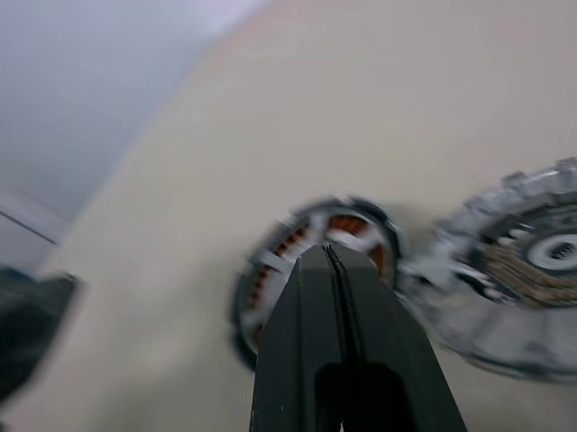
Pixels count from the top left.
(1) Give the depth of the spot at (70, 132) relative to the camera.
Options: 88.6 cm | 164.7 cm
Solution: 88.6 cm
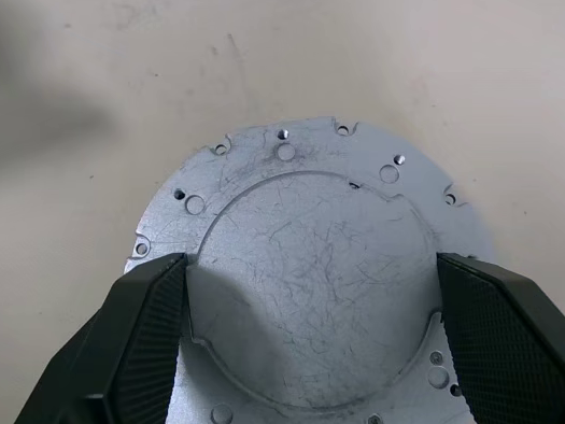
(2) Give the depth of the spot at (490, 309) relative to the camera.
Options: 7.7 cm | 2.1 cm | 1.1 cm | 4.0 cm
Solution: 7.7 cm
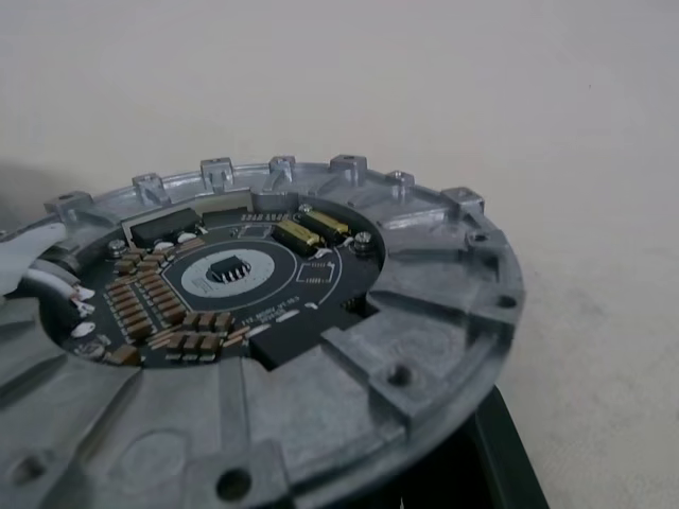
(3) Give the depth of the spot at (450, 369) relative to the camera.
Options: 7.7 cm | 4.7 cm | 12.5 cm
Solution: 4.7 cm
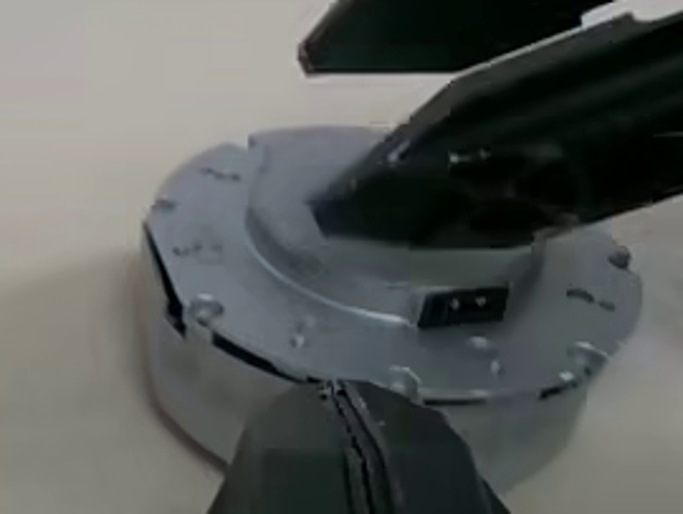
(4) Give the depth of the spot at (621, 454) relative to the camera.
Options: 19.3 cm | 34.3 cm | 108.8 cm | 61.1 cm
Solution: 19.3 cm
